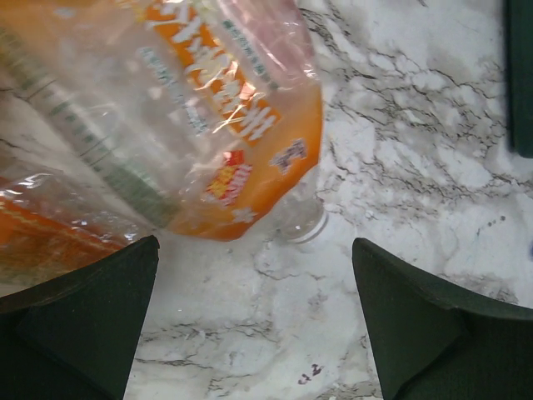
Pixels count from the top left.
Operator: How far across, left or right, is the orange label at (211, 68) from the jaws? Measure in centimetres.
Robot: left: 1.7 centimetres
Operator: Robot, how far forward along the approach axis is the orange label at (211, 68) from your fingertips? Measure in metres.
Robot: 0.049 metres
